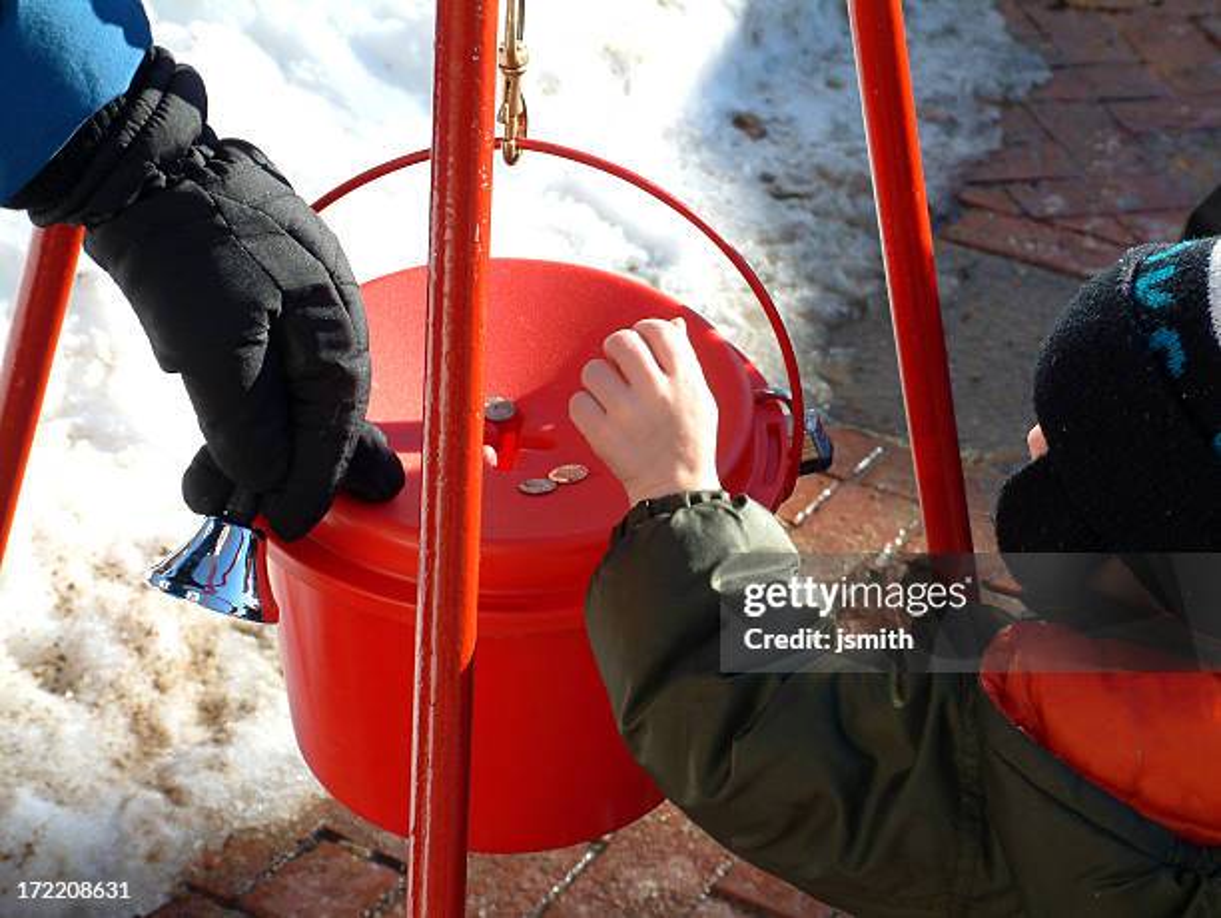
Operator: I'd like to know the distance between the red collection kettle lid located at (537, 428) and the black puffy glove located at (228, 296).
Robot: about 21.5 cm
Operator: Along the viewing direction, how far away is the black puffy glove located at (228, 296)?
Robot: about 117.1 cm
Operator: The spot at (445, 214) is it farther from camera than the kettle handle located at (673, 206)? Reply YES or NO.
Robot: NO
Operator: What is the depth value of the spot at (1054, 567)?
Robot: about 113.2 cm
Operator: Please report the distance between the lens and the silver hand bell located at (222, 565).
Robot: about 126.5 cm
